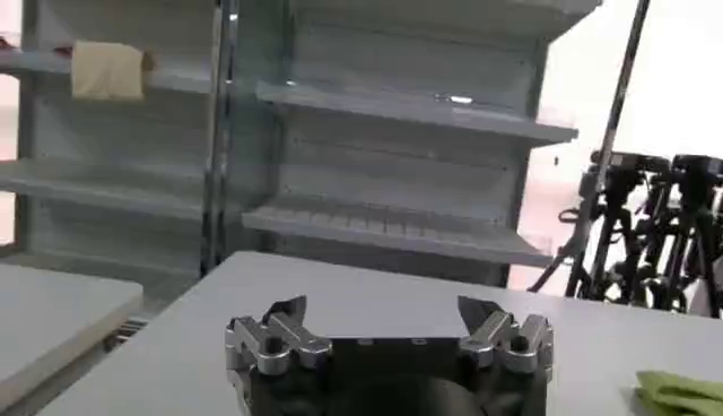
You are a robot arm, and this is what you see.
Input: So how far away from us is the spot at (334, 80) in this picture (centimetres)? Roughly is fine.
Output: 138
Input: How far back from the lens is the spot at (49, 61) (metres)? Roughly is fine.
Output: 1.03
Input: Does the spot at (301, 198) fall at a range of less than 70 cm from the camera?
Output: No
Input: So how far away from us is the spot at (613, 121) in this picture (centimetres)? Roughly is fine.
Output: 90
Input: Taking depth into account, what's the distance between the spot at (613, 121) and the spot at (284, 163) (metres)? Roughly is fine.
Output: 1.03
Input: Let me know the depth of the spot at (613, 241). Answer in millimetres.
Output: 1192
